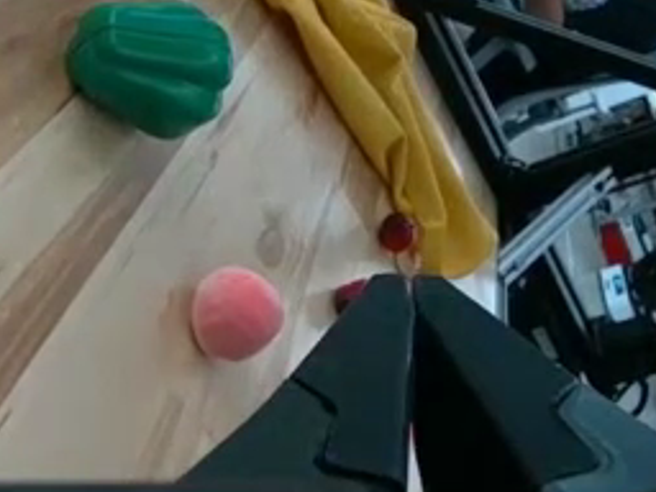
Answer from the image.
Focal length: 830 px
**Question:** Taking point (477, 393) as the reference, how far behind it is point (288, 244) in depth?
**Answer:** ~13.0 in

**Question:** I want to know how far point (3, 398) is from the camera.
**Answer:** ~8.9 in

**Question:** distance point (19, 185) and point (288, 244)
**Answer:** ~6.7 in

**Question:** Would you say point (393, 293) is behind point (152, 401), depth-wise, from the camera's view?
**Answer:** nope

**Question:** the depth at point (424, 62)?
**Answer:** ~30.1 in

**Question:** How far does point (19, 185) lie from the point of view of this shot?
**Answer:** ~9.9 in

